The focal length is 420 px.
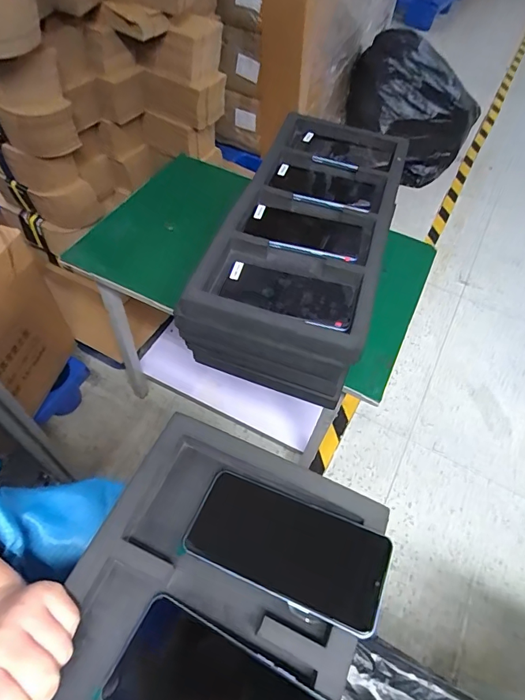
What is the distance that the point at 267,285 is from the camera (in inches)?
21.33

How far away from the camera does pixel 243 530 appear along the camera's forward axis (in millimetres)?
364

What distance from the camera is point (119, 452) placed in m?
1.049

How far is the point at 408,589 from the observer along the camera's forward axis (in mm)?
943

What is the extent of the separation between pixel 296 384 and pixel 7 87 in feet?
2.686

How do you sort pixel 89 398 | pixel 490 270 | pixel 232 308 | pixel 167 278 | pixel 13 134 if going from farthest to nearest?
pixel 490 270
pixel 89 398
pixel 13 134
pixel 167 278
pixel 232 308

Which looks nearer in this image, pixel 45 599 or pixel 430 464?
pixel 45 599

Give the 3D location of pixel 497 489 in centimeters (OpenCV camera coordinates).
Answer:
(59.6, 35.6, 107.1)

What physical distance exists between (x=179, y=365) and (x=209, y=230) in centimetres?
41.0

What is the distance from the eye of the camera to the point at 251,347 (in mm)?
524

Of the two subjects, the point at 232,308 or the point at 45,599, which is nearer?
the point at 45,599

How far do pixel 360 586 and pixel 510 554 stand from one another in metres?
0.873

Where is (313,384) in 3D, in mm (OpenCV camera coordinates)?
(67, 46, 555)

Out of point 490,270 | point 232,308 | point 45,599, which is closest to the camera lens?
point 45,599

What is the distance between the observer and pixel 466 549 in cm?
98.7

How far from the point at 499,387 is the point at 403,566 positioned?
23.43 inches

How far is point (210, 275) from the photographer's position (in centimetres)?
52.7

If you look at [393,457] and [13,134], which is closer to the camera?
[13,134]

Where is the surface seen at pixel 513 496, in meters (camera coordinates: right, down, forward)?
(0.633, 0.370, 1.061)

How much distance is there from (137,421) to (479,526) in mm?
885

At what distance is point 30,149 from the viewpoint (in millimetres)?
913

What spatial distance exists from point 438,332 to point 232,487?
113.4 centimetres

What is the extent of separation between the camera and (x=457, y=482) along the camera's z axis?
1.076 meters
